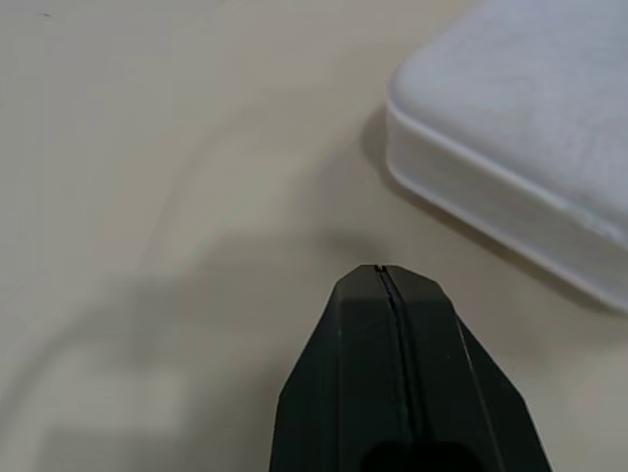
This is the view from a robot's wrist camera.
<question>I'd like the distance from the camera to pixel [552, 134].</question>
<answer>About 105 mm</answer>
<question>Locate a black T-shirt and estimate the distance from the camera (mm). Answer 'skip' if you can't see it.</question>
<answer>skip</answer>
